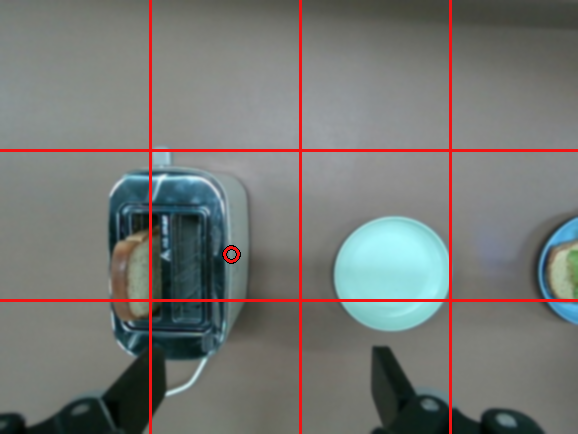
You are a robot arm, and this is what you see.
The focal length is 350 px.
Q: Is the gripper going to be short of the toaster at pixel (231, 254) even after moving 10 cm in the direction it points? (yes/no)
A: yes
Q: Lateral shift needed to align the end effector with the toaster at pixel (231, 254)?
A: It's 6.8 cm to the left.
